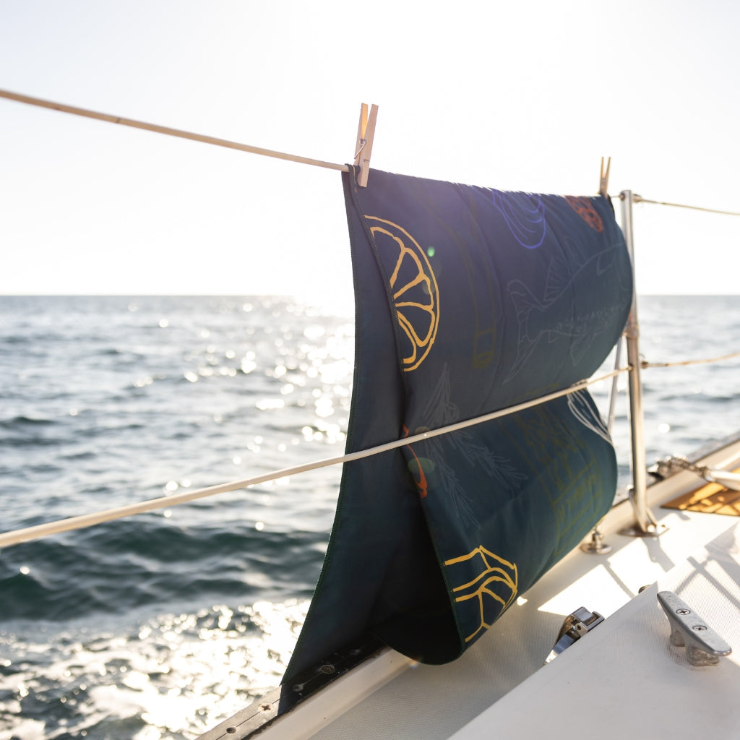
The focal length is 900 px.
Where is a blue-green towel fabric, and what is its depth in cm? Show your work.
Pixel: (447, 366)
Edge pixels: (413, 655), (514, 192)
Apparent size = sqrt((514 - 413)^2 + (655 - 192)^2) = 474 px
Actual size ≈ 50.3 cm
Distance = focal length * actual size / apparent size = 900 * 50.3 / 474 = 95.5 cm
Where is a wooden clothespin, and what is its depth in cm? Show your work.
Pixel: (365, 143)
Edge pixels: (360, 186), (366, 102)
Apparent size = sqrt((366 - 360)^2 + (186 - 102)^2) = 84 px
Actual size ≈ 7.9 cm
Distance = focal length * actual size / apparent size = 900 * 7.9 / 84 = 84.6 cm
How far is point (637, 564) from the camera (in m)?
1.242
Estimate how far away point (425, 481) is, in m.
0.913
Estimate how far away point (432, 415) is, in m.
0.922
